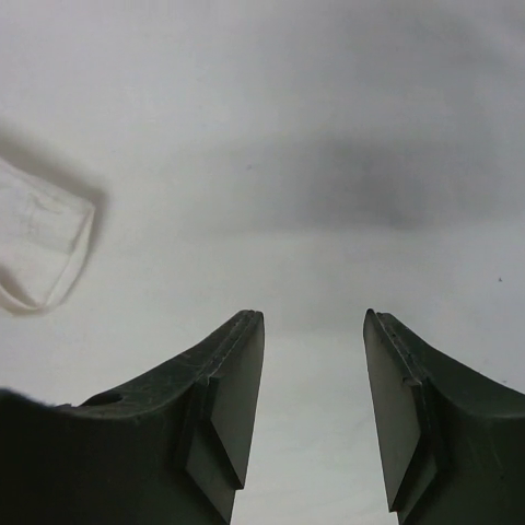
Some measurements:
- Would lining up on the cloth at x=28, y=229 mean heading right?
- no
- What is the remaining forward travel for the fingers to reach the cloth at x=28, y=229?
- Approximately 5.0cm.
